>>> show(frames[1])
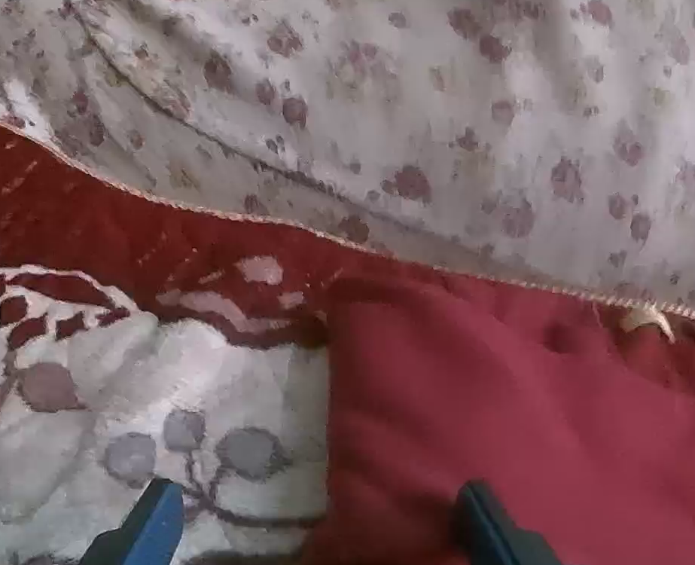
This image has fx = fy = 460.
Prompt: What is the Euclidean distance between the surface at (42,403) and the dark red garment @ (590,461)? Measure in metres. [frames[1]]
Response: Estimated: 0.250 meters.

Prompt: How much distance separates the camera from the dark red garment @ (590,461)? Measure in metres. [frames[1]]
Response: Roughly 0.157 meters.

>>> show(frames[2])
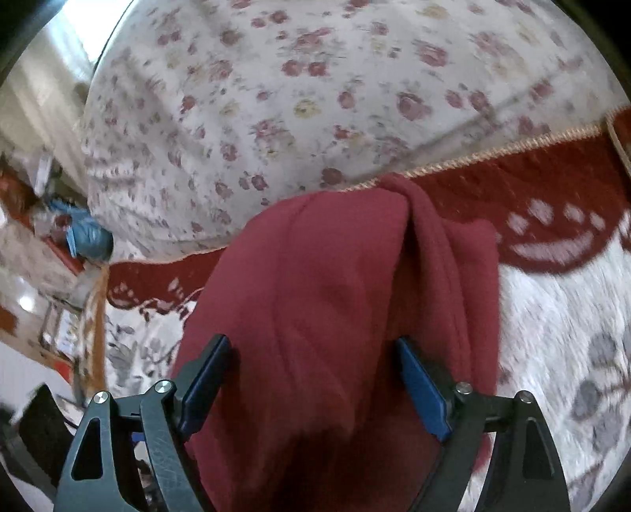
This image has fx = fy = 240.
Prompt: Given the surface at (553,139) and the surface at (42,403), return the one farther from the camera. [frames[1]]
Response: The surface at (553,139), it's more distant.

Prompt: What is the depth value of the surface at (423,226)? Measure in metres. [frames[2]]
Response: 0.125 meters, roughly.

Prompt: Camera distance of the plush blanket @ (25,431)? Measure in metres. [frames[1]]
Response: I'd estimate 0.170 meters.

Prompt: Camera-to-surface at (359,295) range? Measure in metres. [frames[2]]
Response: The depth is 0.110 meters.

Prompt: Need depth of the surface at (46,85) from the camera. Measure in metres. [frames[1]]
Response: About 0.334 meters from the camera.

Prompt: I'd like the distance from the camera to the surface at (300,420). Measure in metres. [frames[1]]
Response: Roughly 0.185 meters.

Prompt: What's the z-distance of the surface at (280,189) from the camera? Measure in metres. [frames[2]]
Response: Somewhere near 0.282 meters.

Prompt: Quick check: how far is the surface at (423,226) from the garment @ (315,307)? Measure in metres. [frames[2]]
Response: It's about 0.076 meters.

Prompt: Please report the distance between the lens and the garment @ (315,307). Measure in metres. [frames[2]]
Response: I'd say 0.111 meters.

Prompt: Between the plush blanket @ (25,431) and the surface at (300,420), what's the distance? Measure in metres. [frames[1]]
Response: Around 0.132 meters, point to point.

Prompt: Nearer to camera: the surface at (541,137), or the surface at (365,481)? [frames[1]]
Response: the surface at (365,481)

